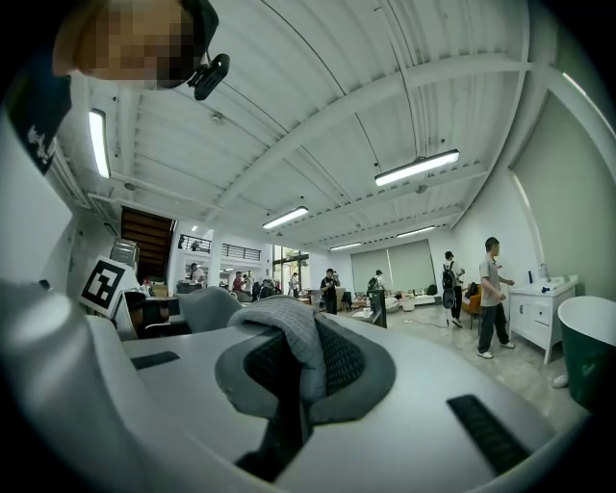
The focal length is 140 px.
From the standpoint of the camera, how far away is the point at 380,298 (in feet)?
9.287

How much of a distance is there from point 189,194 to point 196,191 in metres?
0.274

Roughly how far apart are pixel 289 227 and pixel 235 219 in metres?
1.448

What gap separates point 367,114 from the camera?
1190 mm

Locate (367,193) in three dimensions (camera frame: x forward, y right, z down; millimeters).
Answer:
(2640, 1116, -950)

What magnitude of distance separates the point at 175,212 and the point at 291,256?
11.490 ft

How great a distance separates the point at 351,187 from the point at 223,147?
2099 mm

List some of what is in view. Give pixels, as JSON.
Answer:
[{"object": "staircase", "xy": [149, 230]}, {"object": "ribbed white ceiling", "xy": [318, 88]}]

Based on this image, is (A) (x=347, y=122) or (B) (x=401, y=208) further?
(B) (x=401, y=208)

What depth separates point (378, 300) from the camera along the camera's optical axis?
2818 millimetres

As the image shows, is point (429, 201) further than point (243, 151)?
Yes

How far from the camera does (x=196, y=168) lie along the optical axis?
1743mm

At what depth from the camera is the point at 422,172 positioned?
1988 millimetres

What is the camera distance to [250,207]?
302.9 cm

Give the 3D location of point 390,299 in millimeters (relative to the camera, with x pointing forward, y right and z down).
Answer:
(4773, 2973, 2131)

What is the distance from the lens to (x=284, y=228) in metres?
4.106

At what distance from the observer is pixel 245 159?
5.788ft

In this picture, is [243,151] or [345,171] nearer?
[243,151]
